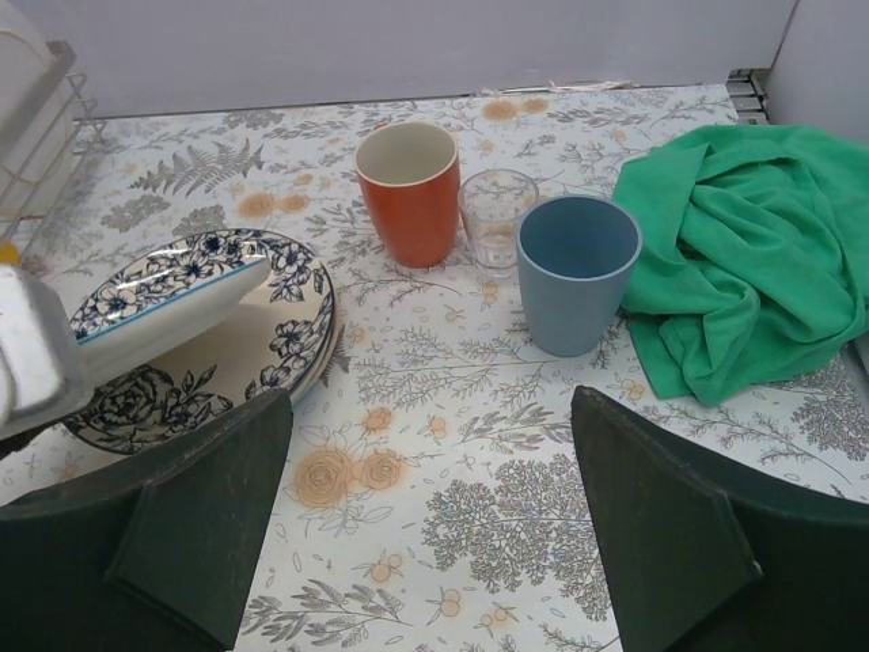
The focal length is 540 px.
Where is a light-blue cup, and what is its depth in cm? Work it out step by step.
Location: (577, 243)
Edges: (579, 196), (579, 353)
Apparent size = 353 − 196 = 157 px
Real size ≈ 11.3 cm
Depth = focal length × real size ÷ apparent size = 540 × 11.3 ÷ 157 = 38.9 cm
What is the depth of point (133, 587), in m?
0.073
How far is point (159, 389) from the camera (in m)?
0.389
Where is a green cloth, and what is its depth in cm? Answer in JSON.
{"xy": [747, 295], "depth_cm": 32.8}
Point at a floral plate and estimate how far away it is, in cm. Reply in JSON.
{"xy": [266, 347], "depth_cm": 40.6}
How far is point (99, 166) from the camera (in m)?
0.630
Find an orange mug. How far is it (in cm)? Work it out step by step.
Location: (405, 159)
Edges: (408, 122), (408, 265)
Apparent size = 265 − 122 = 143 px
Real size ≈ 11.7 cm
Depth = focal length × real size ÷ apparent size = 540 × 11.7 ÷ 143 = 44.2 cm
